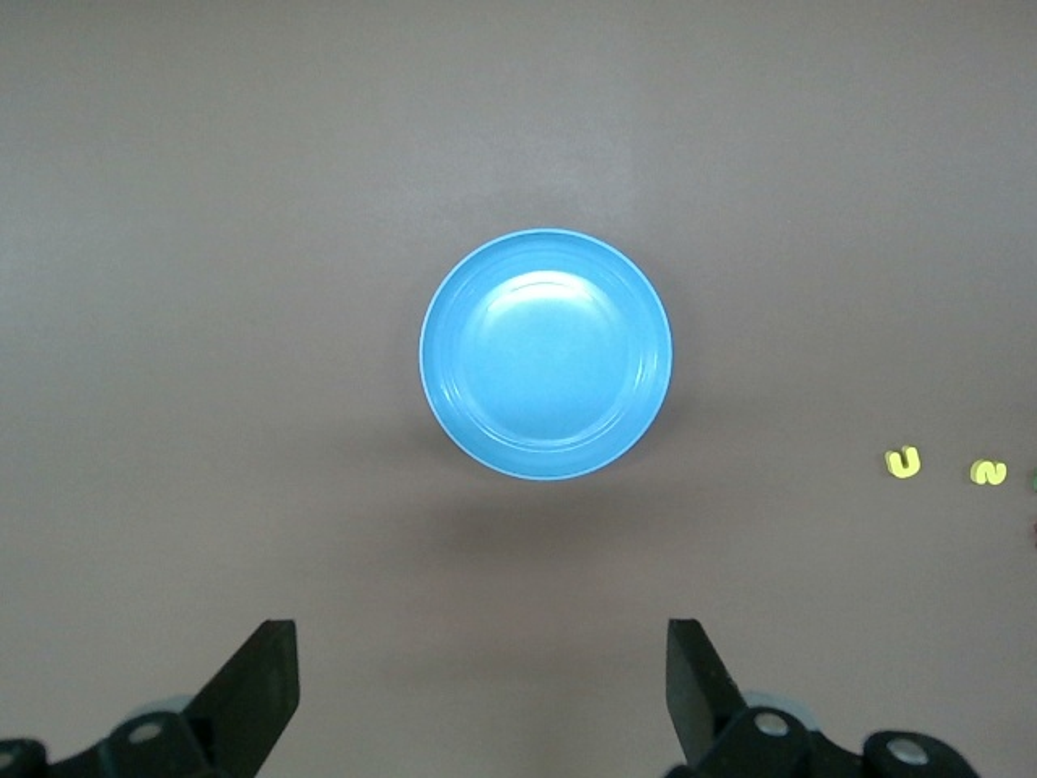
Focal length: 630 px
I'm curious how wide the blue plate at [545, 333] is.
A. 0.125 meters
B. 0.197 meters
B. 0.197 meters
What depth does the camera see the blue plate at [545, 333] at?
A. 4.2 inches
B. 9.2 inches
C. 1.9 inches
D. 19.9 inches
D. 19.9 inches
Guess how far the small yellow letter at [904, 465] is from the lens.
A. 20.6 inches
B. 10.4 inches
A. 20.6 inches
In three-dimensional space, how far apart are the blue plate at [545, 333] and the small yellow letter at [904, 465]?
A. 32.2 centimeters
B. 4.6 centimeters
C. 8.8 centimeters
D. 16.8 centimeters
A. 32.2 centimeters
